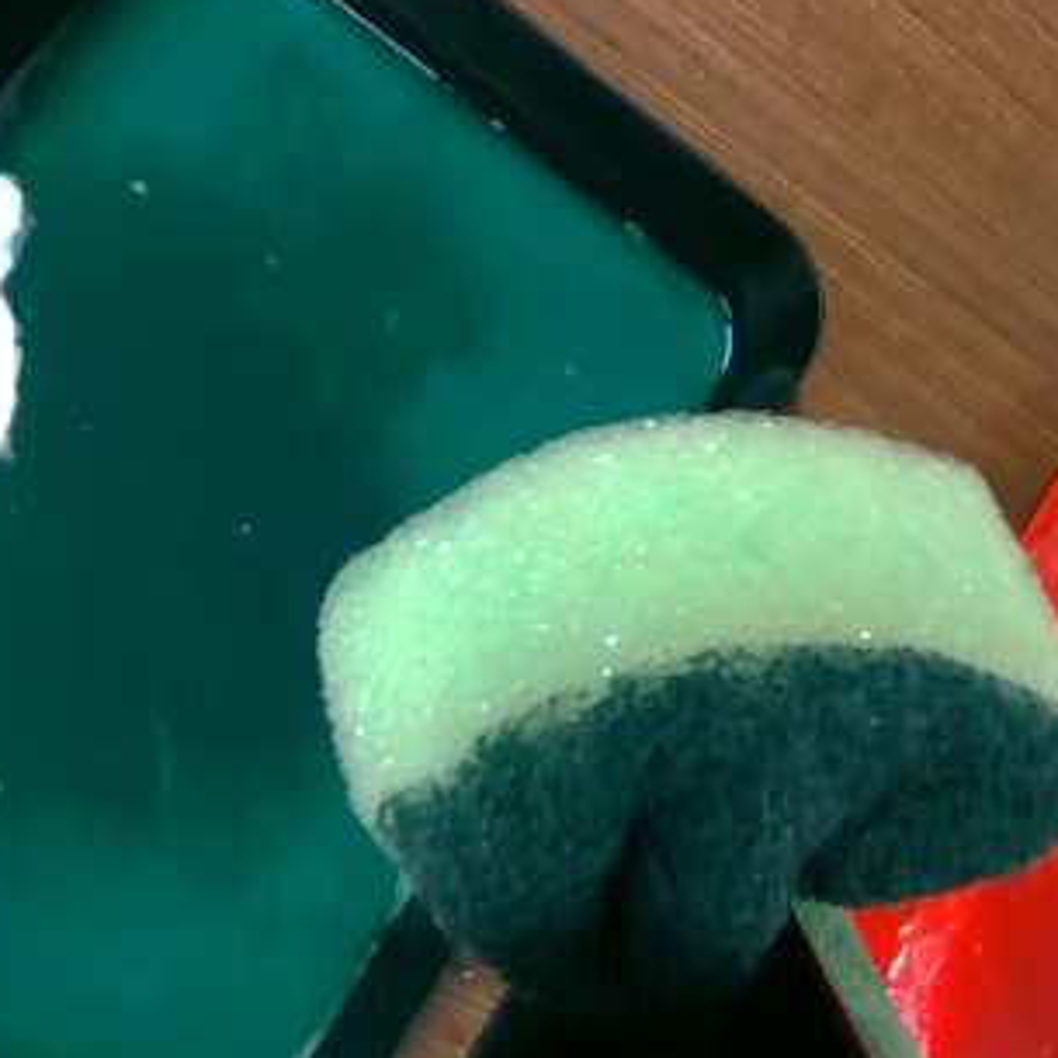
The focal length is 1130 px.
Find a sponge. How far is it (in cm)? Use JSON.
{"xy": [702, 671], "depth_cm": 7.3}
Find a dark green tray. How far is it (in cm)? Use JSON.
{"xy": [372, 261], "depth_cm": 27.0}
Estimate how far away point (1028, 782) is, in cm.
8.3
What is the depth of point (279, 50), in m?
0.265
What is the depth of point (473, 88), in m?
0.274
